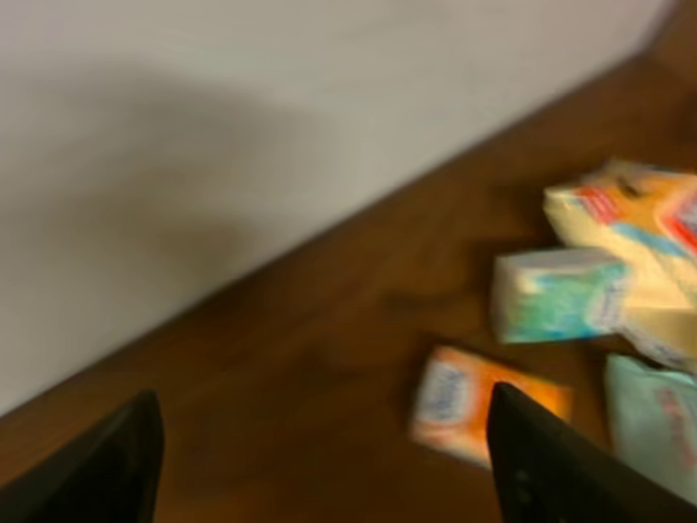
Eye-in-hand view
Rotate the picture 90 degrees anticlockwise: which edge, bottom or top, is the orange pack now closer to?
top
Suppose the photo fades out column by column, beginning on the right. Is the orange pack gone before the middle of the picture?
yes
